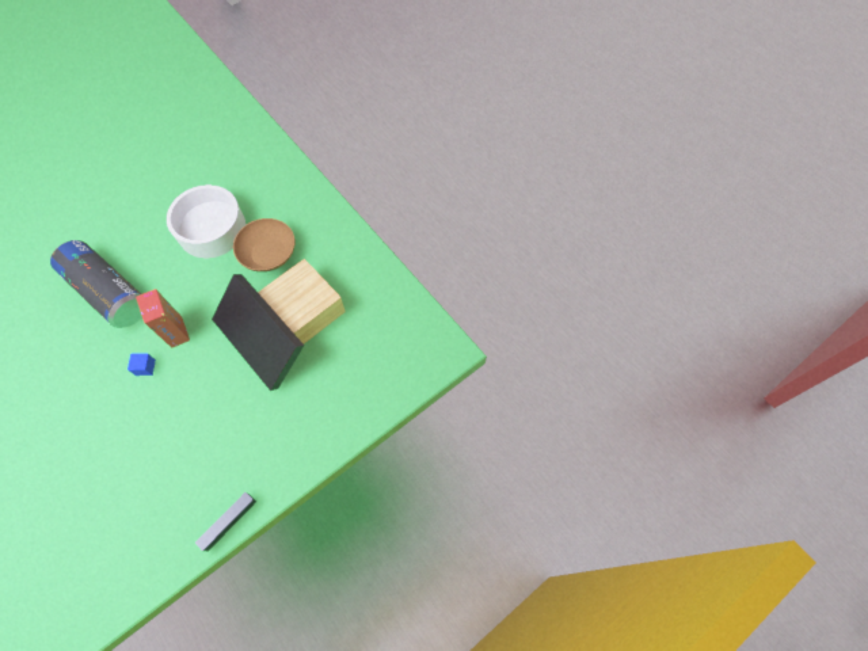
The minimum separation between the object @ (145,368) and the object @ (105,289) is 4.4cm.
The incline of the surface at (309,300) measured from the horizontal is 0°.
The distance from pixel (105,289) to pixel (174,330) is 10.4cm.
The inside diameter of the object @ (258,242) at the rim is 8.0cm.
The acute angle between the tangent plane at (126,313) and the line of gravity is 0°.
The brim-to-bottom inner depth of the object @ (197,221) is 3.0cm.
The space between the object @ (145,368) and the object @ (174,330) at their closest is 2.3cm.
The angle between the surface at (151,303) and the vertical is 89°.
